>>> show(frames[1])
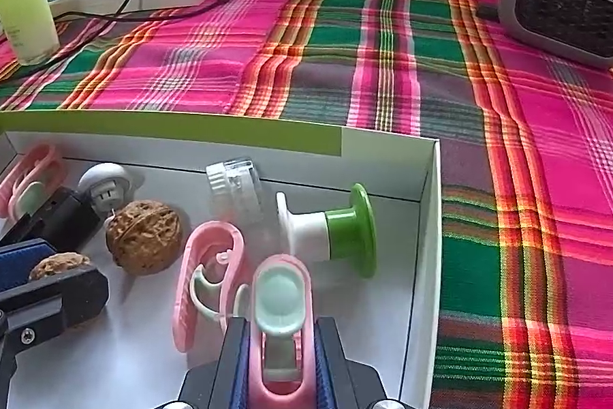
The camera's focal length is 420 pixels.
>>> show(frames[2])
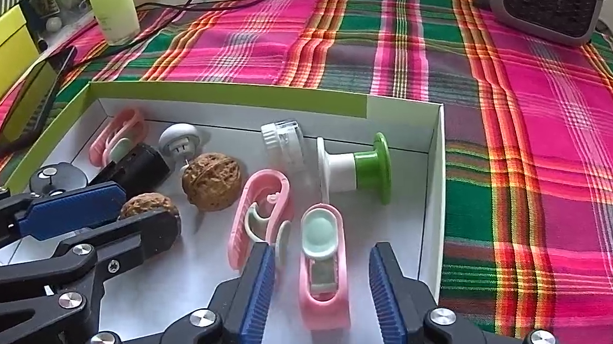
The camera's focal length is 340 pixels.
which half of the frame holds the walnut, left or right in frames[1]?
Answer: Left.
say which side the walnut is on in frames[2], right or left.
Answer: Left.
